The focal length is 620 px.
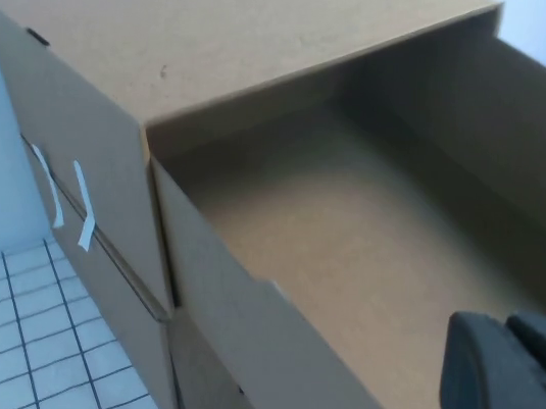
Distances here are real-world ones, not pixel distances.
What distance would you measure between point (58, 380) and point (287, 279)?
0.263 metres

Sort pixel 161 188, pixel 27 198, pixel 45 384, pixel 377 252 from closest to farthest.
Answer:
pixel 161 188 < pixel 377 252 < pixel 45 384 < pixel 27 198

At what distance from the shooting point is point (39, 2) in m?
0.468

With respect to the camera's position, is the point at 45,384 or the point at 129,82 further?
the point at 45,384

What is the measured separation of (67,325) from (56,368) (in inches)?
2.12

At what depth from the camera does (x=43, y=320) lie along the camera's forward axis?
1.960ft

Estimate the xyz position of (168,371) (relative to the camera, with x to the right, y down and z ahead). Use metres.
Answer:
(-0.071, 0.115, 0.419)

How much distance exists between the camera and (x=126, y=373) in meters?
0.536

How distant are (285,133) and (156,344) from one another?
0.195 metres

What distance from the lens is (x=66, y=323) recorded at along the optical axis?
0.592 metres

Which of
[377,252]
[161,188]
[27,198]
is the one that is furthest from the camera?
[27,198]

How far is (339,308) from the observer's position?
1.241 ft

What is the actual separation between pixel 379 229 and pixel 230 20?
0.559 ft

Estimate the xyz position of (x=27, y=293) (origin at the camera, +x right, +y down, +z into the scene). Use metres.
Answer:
(-0.254, 0.092, 0.633)

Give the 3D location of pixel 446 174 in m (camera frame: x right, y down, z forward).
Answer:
(0.126, -0.021, 0.458)

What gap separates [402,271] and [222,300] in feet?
0.447

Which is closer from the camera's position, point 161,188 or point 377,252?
point 161,188

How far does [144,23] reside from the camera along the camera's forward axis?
0.413m

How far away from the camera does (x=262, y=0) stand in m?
0.442

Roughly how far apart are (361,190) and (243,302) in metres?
0.185

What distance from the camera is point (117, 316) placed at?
1.702ft

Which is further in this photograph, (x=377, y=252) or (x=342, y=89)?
(x=342, y=89)

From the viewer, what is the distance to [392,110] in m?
0.512
